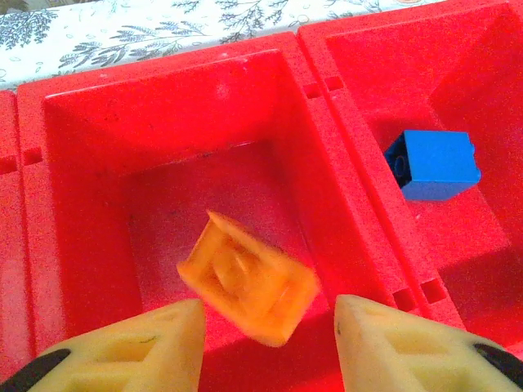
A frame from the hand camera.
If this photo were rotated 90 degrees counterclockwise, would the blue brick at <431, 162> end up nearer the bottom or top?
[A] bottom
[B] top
B
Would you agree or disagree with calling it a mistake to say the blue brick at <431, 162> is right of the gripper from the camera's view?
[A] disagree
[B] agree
A
